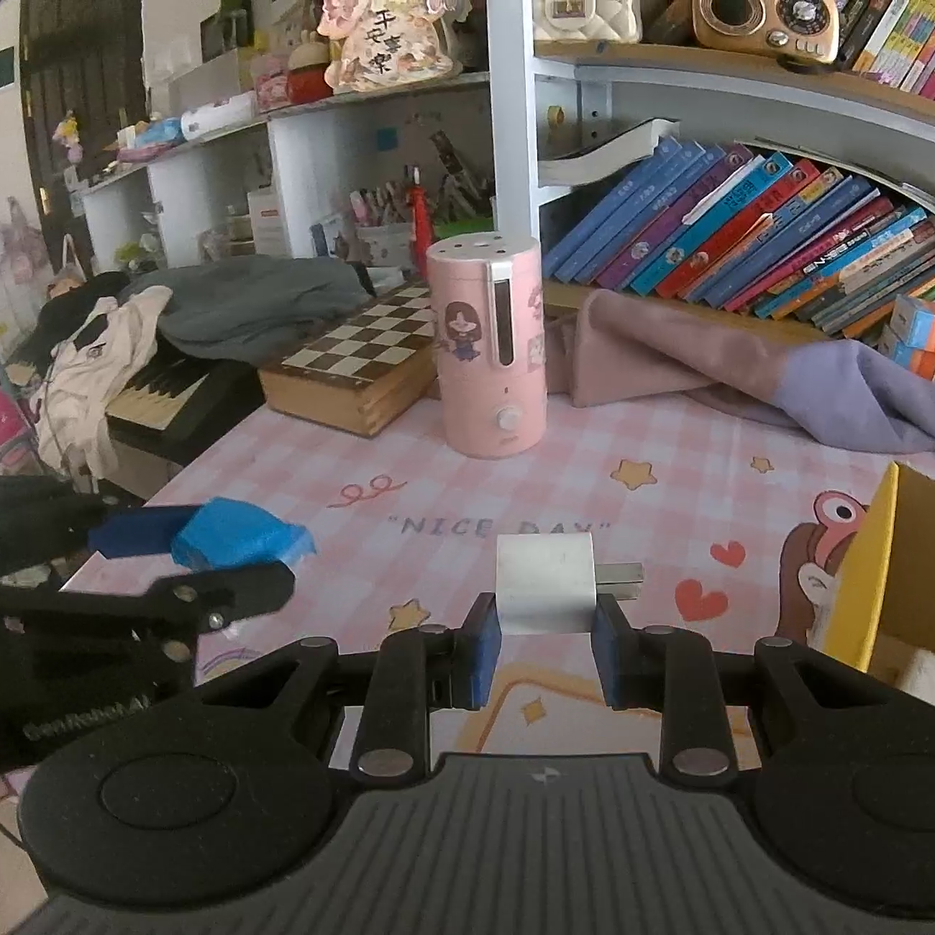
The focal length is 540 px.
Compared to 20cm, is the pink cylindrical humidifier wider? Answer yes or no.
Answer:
no
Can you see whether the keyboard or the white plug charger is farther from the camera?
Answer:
keyboard
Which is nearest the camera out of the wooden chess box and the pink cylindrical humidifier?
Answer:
pink cylindrical humidifier
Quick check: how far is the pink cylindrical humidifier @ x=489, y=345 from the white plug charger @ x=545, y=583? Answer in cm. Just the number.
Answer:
26.3
